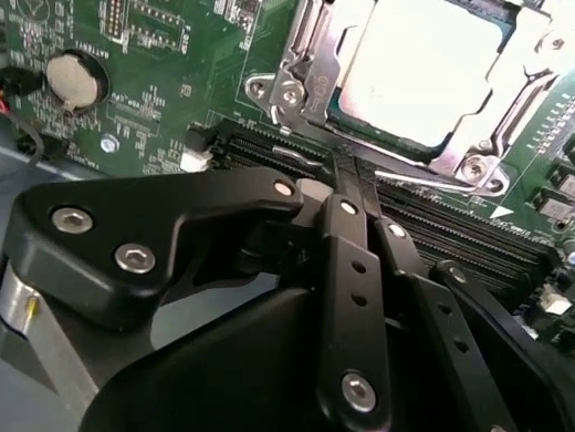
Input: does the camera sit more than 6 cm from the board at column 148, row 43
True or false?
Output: true
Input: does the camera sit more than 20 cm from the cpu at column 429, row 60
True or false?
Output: false
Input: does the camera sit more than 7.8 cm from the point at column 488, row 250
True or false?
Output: true
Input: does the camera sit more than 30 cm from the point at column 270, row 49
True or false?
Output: false
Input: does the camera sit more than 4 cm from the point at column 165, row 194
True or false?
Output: true
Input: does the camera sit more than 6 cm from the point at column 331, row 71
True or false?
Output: true
